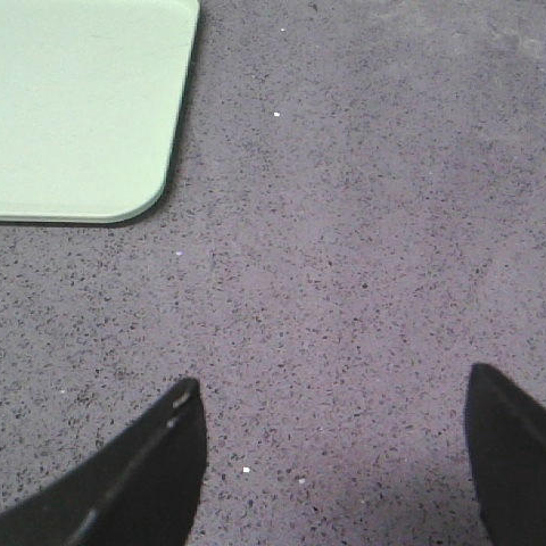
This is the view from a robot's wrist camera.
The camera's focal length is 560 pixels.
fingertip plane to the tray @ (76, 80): 14.1 inches.
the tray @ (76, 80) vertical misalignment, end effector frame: 1.9 inches up.
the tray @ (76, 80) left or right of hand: Left.
